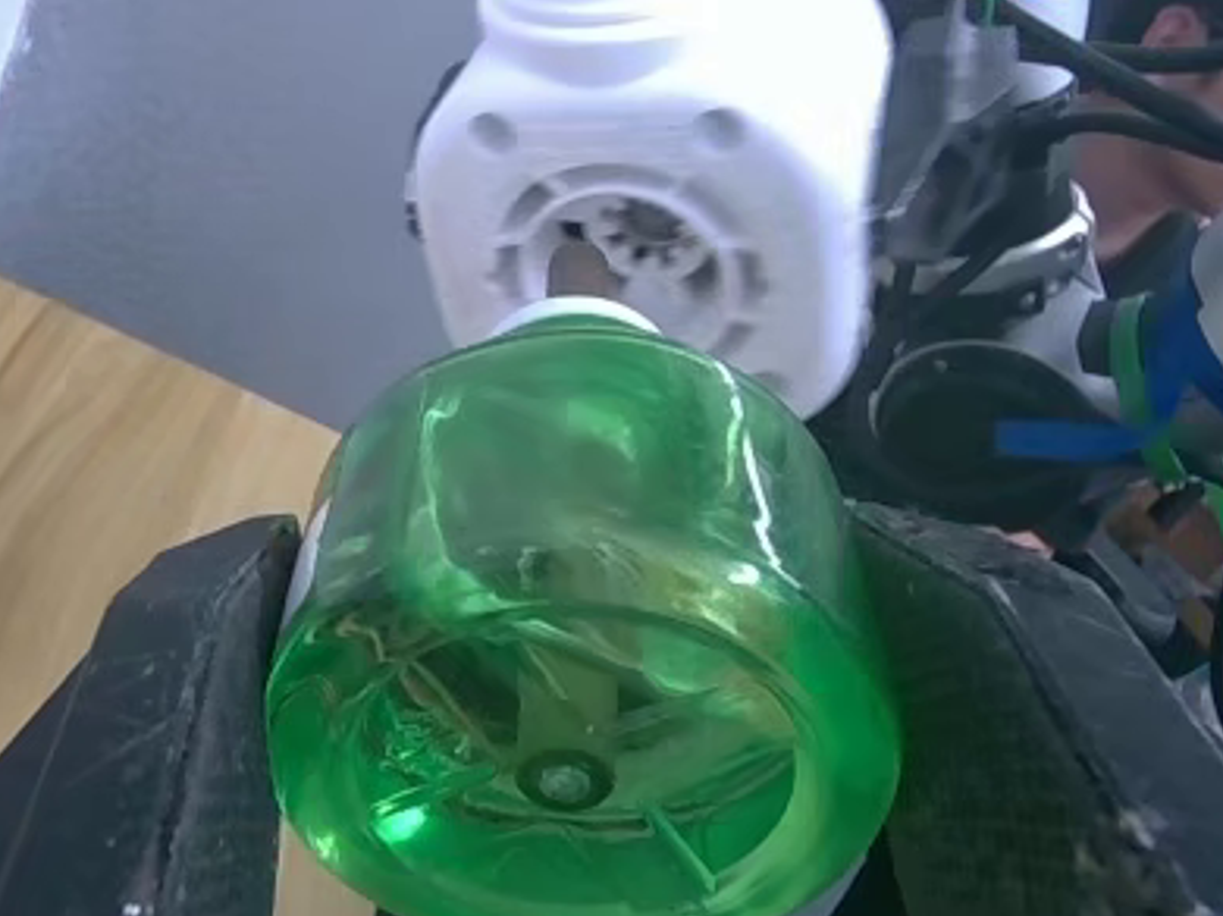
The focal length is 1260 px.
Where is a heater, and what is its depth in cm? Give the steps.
Position in the image: (675, 167)
Endpoints: (479, 10), (884, 91)
Span in the image = sqrt((884 - 479)^2 + (91 - 10)^2) = 413 px
Real span ≈ 4.5 cm
Distance = focal length * real span / span in the image = 1260 * 4.5 / 413 = 13.7 cm
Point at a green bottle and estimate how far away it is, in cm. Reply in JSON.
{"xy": [569, 635], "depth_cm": 8.0}
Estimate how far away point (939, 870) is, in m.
0.080
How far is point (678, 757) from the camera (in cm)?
8.7
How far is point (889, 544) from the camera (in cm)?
8.8
